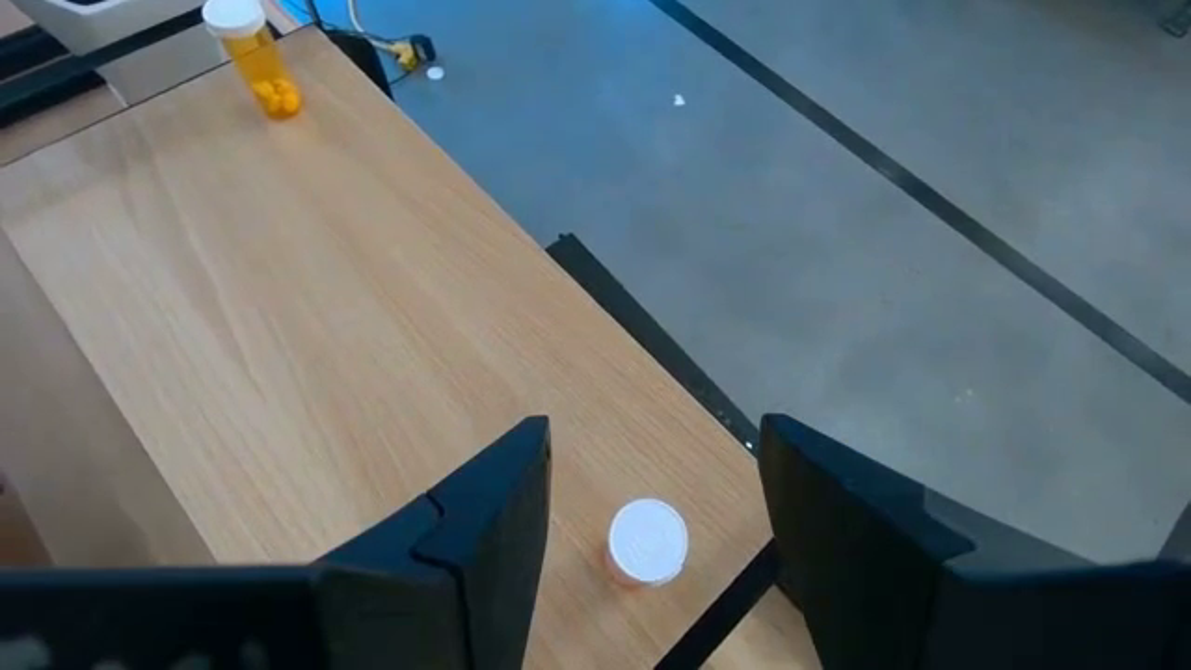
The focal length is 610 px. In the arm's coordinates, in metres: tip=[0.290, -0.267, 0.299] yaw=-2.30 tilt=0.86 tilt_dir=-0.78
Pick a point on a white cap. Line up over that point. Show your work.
White cap: at (646, 536)
Where the gripper would land: (622, 538)
Gap right in the image ≈ 0.009 m
Gap up in the image ≈ 0.001 m
Image right, in the arm's axes = (cos(yaw), sin(yaw)) = (cos(-2.30), sin(-2.30)) = (-0.666, -0.746)
Image up, in the arm's axes = (-sin(yaw), cos(yaw)) = (0.746, -0.666)
Move = gap right * image right + gap up * image up = 0.009 * (-0.666, -0.746) + 0.001 * (0.746, -0.666) = (-0.005, -0.007) m
Target = tip + move = (0.290, -0.267) + (-0.005, -0.007) = (0.285, -0.274) m
Distance to move = sqrt((-0.005)^2 + (-0.007)^2) = 0.009 m
Already lined up (within 0.02 m)? 0.009 < 0.02, so yes
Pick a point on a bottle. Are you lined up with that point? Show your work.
Bottle: at (280, 93)
Where the gripper would land: (622, 538)
Gap right in the image ≈ -0.181 m
Gap up in the image ≈ 0.231 m
Image right, in the arm's axes = (cos(yaw), sin(yaw)) = (cos(-2.30), sin(-2.30)) = (-0.666, -0.746)
Image up, in the arm's axes = (-sin(yaw), cos(yaw)) = (0.746, -0.666)
Move = gap right * image right + gap up * image up = -0.181 * (-0.666, -0.746) + 0.231 * (0.746, -0.666) = (0.293, -0.019) m
Target = tip + move = (0.290, -0.267) + (0.293, -0.019) = (0.583, -0.286) m
Distance to move = sqrt(0.293^2 + (-0.019)^2) = 0.294 m
Lined up (within 0.02 m)? 0.294 >= 0.02, so no
